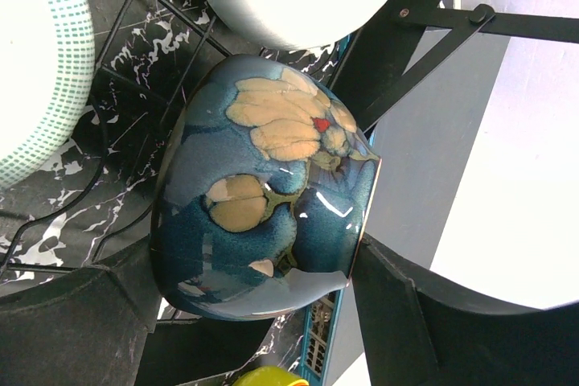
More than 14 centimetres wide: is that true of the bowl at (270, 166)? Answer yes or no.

no

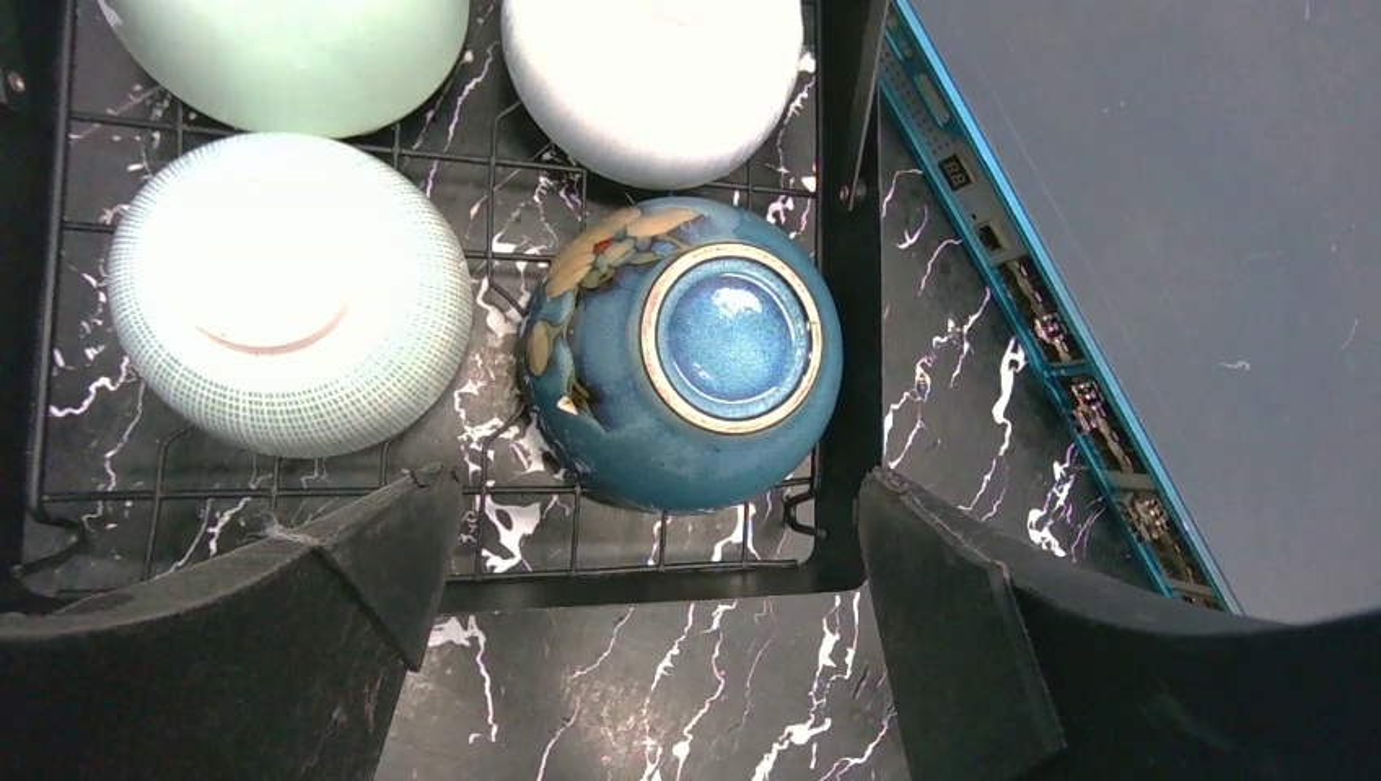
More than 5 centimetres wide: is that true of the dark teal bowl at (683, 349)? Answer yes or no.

yes

